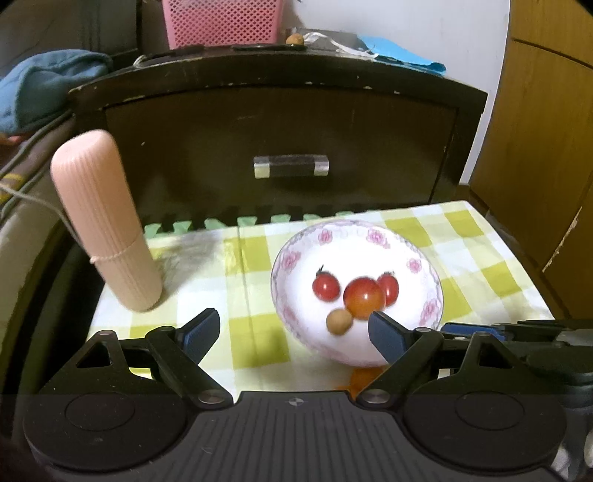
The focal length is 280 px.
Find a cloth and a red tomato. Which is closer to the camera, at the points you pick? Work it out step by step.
Cloth: at (221, 270), depth ≈ 31.2 cm
Red tomato: at (363, 295), depth ≈ 24.9 cm
Depths: 24.9 < 31.2
Closer: red tomato
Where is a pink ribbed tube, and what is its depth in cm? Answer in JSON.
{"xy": [87, 171], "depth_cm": 14.4}
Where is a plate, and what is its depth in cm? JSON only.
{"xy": [351, 248], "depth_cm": 32.9}
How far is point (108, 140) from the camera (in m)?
0.16
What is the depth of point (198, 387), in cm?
6.4
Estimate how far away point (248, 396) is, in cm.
6.1
